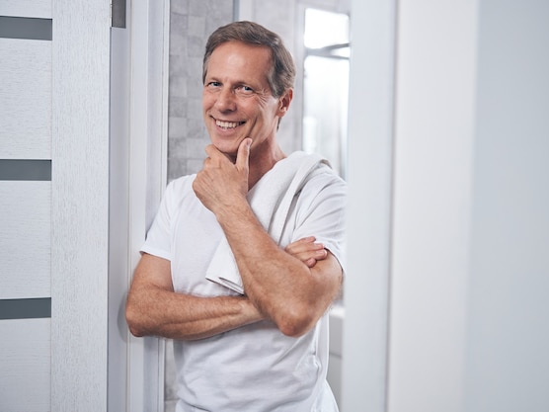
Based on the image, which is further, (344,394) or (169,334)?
(169,334)

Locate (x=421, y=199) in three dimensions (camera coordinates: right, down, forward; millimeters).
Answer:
(133, -6, 481)

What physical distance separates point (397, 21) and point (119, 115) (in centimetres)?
95

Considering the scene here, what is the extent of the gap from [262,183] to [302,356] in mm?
431

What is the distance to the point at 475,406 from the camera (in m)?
0.46

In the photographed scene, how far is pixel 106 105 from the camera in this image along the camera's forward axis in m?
1.25

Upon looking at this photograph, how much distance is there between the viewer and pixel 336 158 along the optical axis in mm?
2290

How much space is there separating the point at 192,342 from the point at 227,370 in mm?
132

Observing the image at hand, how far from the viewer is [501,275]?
47 centimetres

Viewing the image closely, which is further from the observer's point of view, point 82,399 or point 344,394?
point 82,399

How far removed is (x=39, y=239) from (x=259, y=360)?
0.57 m

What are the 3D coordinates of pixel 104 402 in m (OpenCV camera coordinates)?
(-0.41, 0.47, 1.28)

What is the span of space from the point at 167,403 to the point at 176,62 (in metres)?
1.31

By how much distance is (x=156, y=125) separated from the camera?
4.64 feet

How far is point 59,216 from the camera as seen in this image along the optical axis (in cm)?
122

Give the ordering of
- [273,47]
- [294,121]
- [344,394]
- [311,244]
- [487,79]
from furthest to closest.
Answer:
1. [294,121]
2. [273,47]
3. [311,244]
4. [344,394]
5. [487,79]

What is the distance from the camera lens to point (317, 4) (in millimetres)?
2274

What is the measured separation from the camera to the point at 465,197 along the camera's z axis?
1.47 ft

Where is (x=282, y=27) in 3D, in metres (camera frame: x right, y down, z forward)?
(0.03, -0.73, 2.18)

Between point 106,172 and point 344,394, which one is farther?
point 106,172

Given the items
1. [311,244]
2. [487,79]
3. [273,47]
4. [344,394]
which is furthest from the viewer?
[273,47]

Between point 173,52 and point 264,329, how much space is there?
3.84 feet

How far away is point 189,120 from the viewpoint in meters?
2.01
